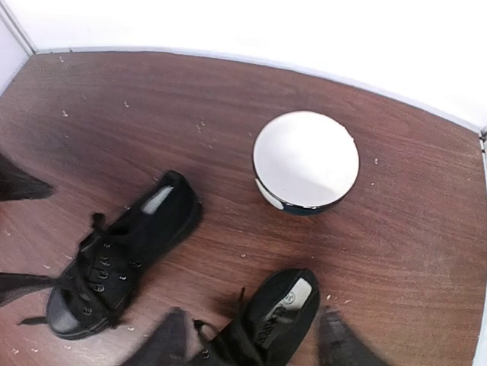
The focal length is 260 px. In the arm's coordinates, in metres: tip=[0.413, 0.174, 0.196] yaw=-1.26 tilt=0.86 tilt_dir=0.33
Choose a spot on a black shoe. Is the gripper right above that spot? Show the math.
Black shoe: at (93, 291)
Where the gripper would land: (255, 307)
Error right in the image ≈ -0.170 m
Error up in the image ≈ 0.004 m
Image right, in the arm's axes = (cos(yaw), sin(yaw)) = (cos(-1.26), sin(-1.26)) = (0.306, -0.952)
Image up, in the arm's axes = (-sin(yaw), cos(yaw)) = (0.952, 0.306)
Move = error right * image right + error up * image up = -0.170 * (0.306, -0.952) + 0.004 * (0.952, 0.306) = (-0.048, 0.163) m
Goal = tip + move = (0.413, 0.174) + (-0.048, 0.163) = (0.365, 0.337) m
Distance to move = sqrt((-0.048)^2 + 0.163^2) = 0.170 m
Lined up (within 0.02 m)? 0.170 >= 0.02, so no
